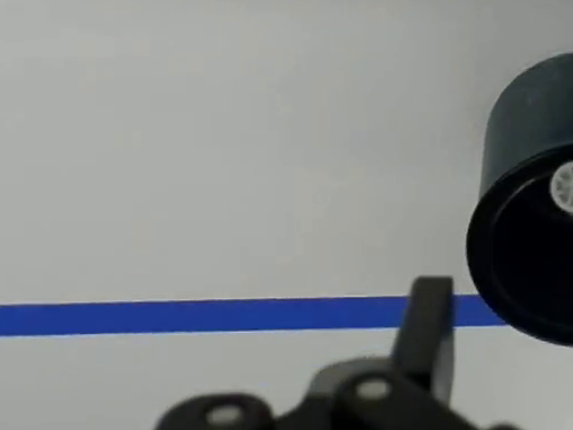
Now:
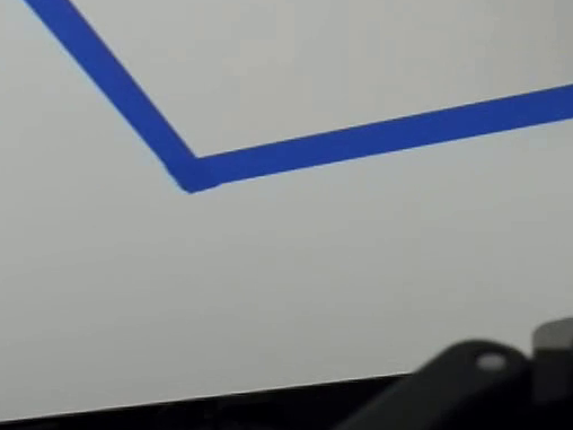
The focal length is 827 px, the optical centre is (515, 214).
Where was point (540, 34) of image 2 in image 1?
[333, 249]
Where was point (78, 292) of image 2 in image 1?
out of view
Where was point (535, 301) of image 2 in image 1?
out of view
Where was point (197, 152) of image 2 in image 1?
out of view
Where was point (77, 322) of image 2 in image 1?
out of view
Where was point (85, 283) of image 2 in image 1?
out of view
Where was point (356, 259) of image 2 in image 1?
out of view
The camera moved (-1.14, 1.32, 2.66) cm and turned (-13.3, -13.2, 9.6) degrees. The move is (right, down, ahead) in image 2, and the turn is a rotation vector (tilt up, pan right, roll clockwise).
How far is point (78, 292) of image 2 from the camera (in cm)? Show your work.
Same point in image 1: out of view, so can't triangulate
Depth by eye ≈ 62.2 cm
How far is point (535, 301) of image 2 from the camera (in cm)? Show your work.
Same point in image 1: out of view, so can't triangulate
Depth by eye ≈ 58.6 cm
